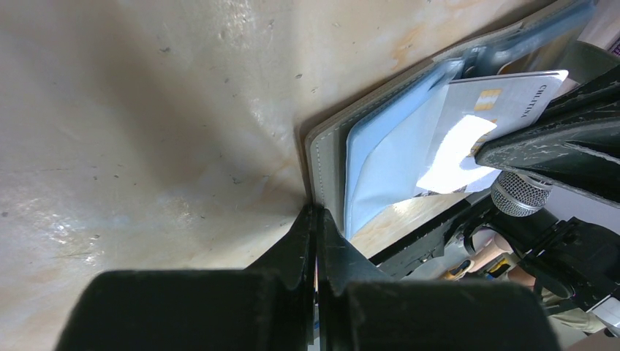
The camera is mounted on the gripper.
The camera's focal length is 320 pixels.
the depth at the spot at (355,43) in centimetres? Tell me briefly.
Around 9.3 centimetres.

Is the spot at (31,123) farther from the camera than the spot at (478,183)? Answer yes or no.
no

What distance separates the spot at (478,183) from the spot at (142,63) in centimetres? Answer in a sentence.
It's about 18.3 centimetres.

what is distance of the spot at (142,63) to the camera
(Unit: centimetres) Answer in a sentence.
It's roughly 6.4 centimetres from the lens.

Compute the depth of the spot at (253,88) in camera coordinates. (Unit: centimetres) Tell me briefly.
Close to 8.4 centimetres.

